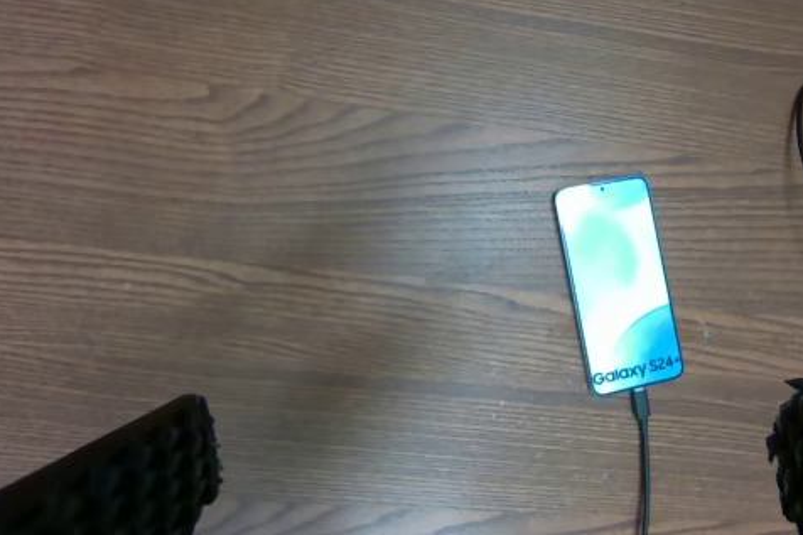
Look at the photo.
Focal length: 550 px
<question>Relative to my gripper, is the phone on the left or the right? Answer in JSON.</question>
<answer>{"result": "right"}</answer>
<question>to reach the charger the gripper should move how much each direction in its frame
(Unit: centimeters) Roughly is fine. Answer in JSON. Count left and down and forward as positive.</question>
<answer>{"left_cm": -12, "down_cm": 26, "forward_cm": 23}</answer>
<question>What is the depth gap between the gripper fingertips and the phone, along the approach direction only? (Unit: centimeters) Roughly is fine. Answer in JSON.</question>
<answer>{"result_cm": 29}</answer>
